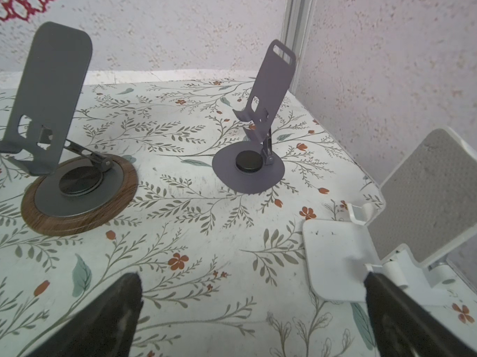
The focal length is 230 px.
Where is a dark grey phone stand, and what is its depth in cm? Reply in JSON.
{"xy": [248, 167], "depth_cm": 27.0}
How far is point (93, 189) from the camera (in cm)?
21.7
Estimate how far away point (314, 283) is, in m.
0.183
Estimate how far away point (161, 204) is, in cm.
22.8
